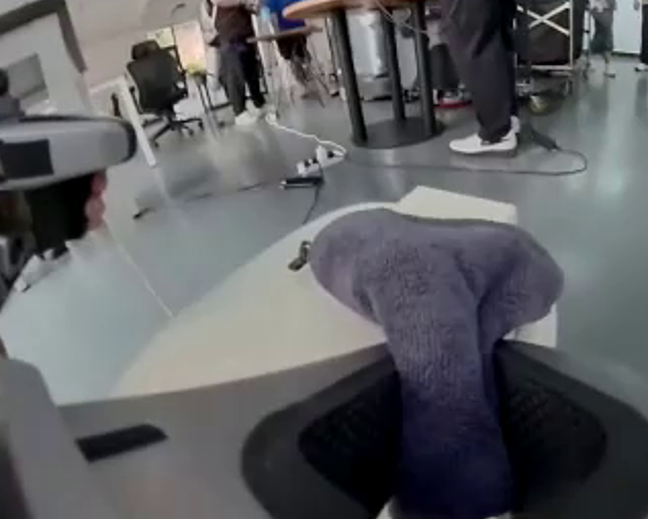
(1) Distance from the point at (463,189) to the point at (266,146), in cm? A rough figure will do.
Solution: About 149 centimetres.
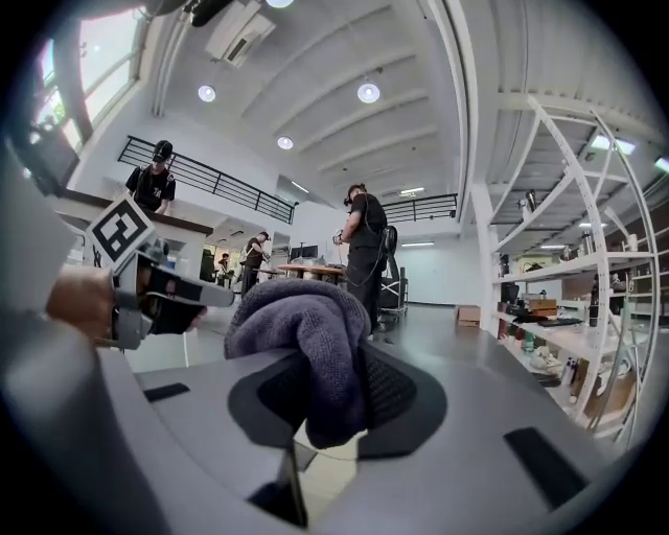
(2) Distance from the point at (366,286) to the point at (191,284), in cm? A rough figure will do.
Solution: About 133 centimetres.
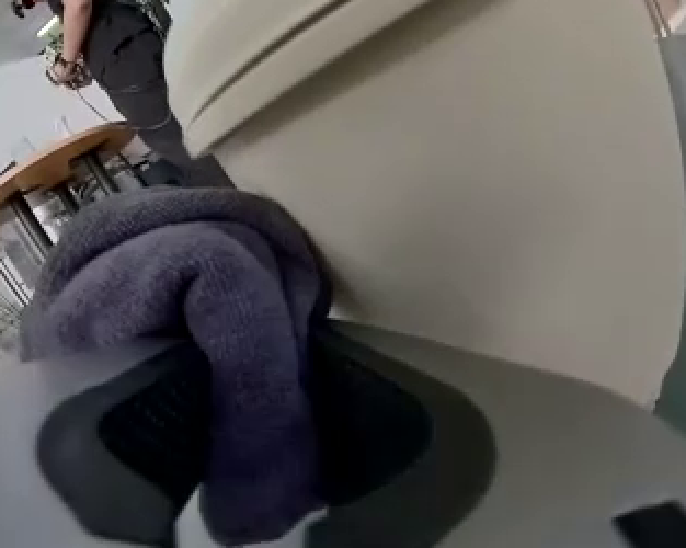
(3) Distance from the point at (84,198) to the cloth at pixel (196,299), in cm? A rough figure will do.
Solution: About 232 centimetres.
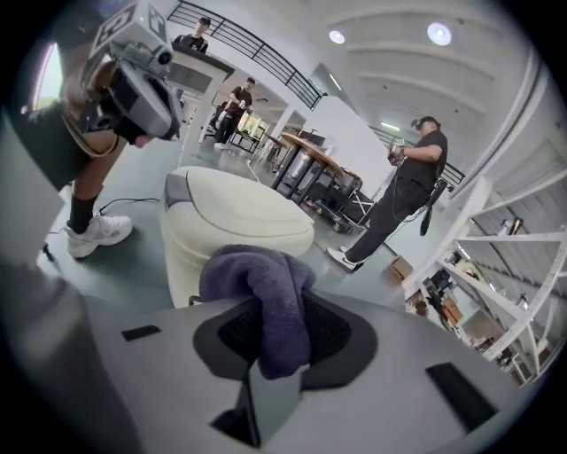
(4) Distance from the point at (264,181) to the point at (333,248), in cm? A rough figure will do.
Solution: About 150 centimetres.
